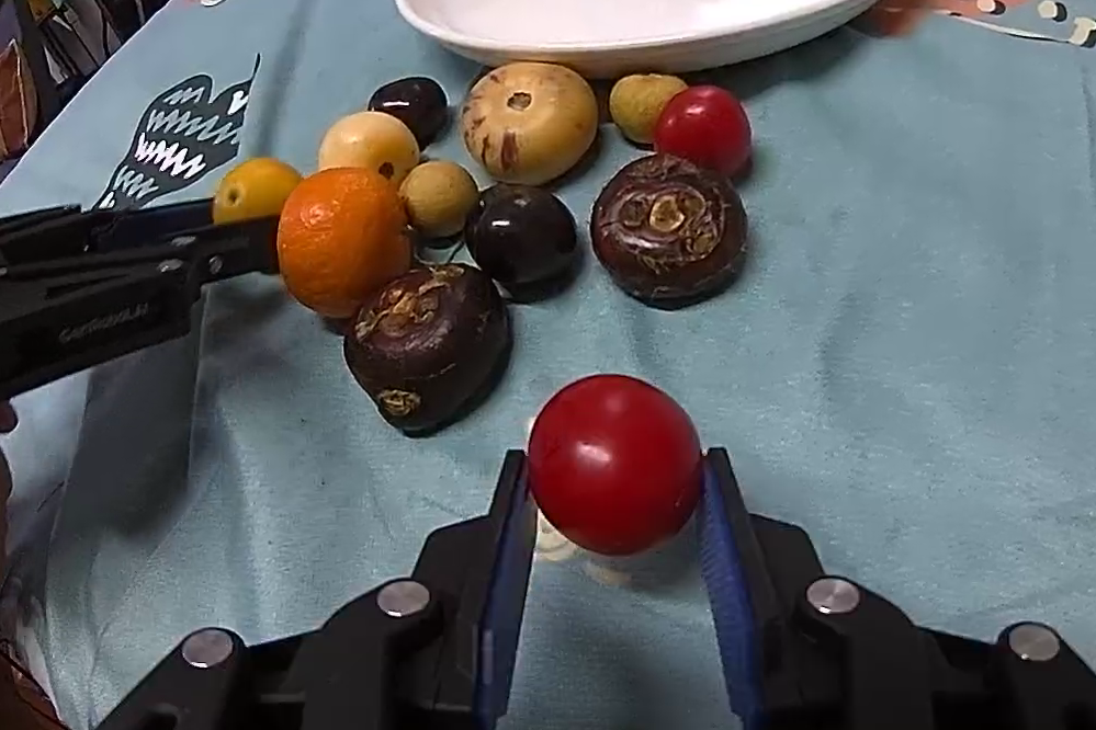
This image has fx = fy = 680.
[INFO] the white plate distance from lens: 29 cm
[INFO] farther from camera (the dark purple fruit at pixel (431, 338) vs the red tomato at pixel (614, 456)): The dark purple fruit
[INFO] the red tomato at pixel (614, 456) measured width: 3 cm
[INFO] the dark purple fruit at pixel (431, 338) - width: 4 cm
